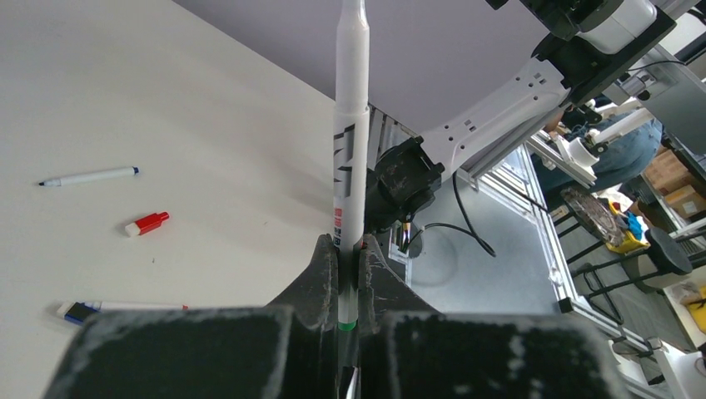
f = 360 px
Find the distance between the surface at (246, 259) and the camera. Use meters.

0.418 m or so.

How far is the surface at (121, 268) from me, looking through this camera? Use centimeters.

The camera is 34.2 cm from the surface at (121, 268).

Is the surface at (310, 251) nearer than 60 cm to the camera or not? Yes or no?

Yes.

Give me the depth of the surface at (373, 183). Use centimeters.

Estimated at 51.7 cm.

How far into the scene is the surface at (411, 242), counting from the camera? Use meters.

I'd say 0.588 m.

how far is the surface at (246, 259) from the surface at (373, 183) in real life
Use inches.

8.1 in

